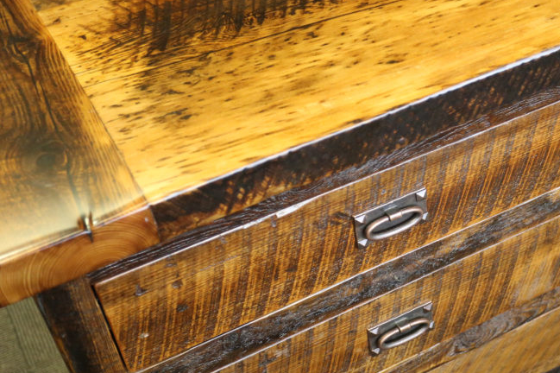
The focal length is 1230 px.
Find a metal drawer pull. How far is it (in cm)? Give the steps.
Position in the image: (391, 218)
Edge pixels: (356, 234), (426, 201)
Apparent span = √((426 - 356)² + (234 - 201)²) = 77 px
Actual span ≈ 6.0 cm
Depth = focal length × actual span / apparent span = 1230 × 6.0 / 77 = 95.8 cm
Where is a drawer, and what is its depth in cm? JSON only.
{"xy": [330, 239], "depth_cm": 94.8}
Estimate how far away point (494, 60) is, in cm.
92.6
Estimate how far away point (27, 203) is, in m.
0.830
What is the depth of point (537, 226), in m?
1.077
